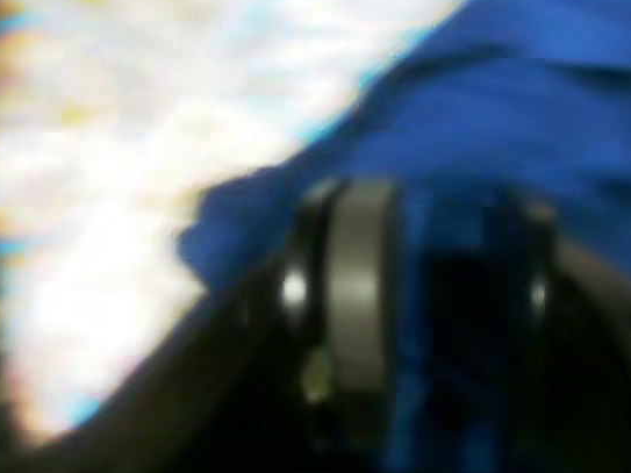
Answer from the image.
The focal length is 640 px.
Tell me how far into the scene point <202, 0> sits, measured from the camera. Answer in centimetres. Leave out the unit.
23.1
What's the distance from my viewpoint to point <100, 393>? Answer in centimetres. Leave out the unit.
24.6
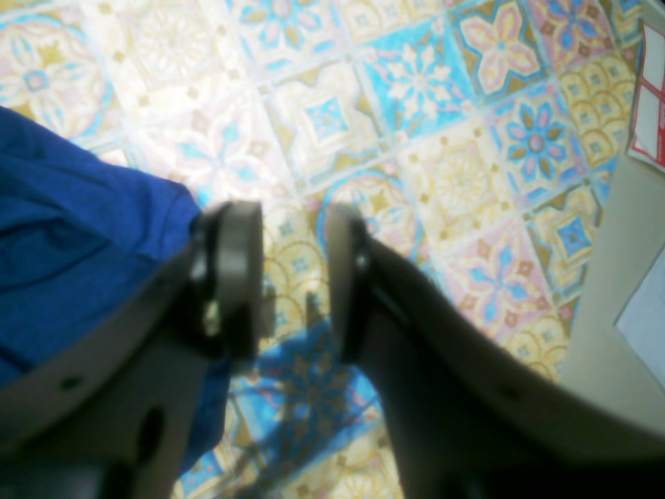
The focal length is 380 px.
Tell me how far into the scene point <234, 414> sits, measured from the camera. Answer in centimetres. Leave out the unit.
25.2
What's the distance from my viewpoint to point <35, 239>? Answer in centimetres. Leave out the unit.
21.0
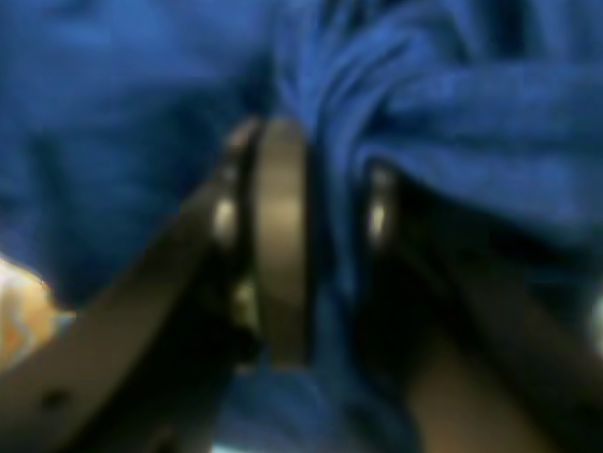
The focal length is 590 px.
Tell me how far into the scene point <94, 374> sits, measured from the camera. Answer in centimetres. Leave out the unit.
6.3
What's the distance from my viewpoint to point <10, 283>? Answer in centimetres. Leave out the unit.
28.3
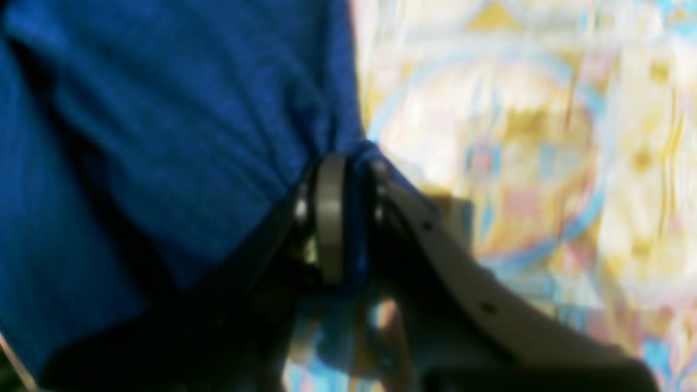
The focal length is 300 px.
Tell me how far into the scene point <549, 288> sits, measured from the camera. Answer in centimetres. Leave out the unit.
10.5
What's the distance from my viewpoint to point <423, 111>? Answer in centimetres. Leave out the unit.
10.4
